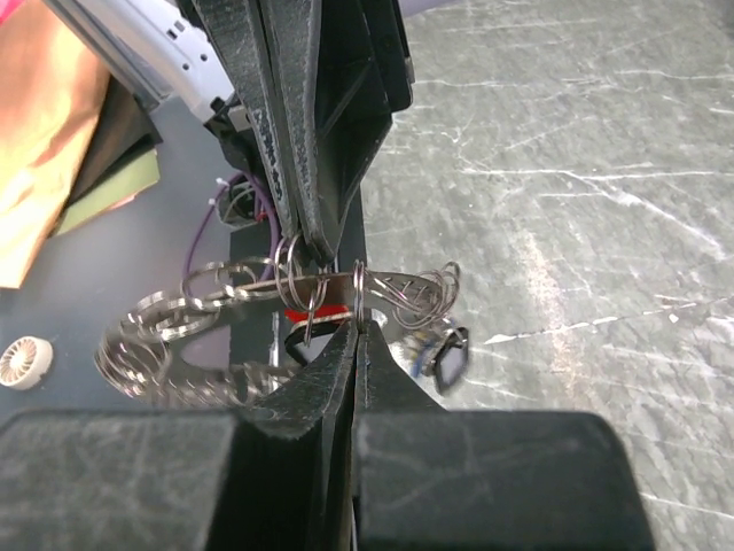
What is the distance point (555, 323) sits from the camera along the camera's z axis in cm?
39.2

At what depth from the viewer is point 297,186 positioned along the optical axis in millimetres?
128

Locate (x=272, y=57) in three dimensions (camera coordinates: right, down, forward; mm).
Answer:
(-29, -61, 128)

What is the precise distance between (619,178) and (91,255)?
2.150 feet

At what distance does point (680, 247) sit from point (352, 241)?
1.023 ft

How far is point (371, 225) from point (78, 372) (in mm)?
384

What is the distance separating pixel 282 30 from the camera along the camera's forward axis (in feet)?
0.413

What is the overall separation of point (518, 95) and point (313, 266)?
1.547 ft

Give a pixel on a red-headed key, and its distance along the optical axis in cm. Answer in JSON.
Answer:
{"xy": [327, 311], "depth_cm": 14.7}

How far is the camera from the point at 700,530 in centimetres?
30.1

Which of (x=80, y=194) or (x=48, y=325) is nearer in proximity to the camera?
(x=48, y=325)

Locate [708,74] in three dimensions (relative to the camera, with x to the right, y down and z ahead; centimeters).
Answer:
(34.4, -20.6, 46.1)

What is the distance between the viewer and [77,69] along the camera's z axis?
2.379 feet

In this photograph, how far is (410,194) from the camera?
1.648 feet

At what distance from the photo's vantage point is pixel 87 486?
0.031 metres

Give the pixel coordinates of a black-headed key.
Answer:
(450, 362)

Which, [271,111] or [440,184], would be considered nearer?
[271,111]

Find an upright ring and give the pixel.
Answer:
(358, 293)

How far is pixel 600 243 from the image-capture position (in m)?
0.412

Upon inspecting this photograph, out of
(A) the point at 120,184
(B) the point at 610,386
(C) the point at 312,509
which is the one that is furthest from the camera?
(A) the point at 120,184
